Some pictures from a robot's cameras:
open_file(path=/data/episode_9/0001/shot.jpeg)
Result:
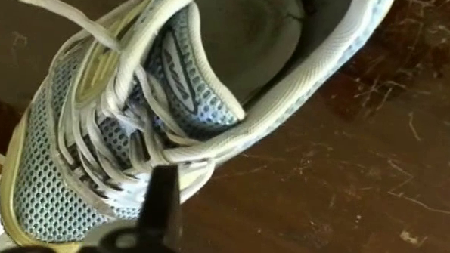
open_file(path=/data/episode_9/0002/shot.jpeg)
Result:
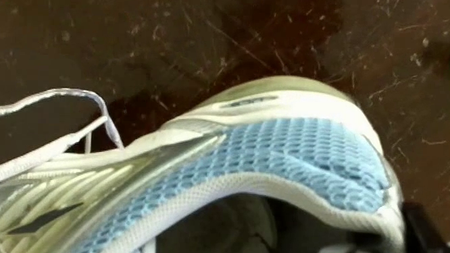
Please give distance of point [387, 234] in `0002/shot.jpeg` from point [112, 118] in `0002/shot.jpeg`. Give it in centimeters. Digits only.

24.4

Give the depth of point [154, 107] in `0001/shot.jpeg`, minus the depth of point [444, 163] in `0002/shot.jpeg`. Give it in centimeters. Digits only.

-9.6

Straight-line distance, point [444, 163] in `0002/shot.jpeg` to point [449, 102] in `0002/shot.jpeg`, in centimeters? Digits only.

4.3

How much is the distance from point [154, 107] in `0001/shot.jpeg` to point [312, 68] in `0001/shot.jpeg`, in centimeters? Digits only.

6.7

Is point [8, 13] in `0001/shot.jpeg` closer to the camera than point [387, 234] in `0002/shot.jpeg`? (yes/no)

No.

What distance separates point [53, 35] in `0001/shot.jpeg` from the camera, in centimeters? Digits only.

34.3

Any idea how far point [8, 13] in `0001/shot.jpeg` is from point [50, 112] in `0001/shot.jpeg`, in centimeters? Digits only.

9.7

